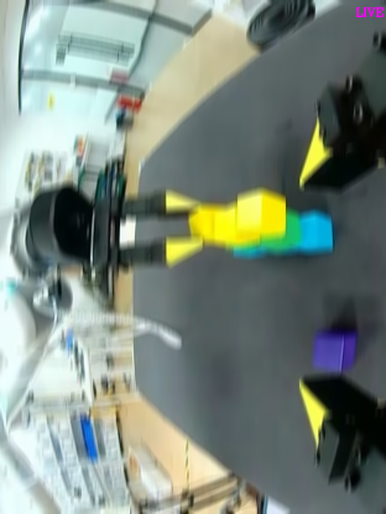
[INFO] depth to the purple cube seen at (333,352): 7.1 inches
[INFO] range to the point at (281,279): 10.9 inches
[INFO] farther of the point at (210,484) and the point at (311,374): the point at (210,484)
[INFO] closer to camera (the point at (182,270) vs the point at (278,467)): the point at (278,467)
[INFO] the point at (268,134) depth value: 12.2 inches
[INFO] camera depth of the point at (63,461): 122.1 inches
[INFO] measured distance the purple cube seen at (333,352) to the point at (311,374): 2.4 inches
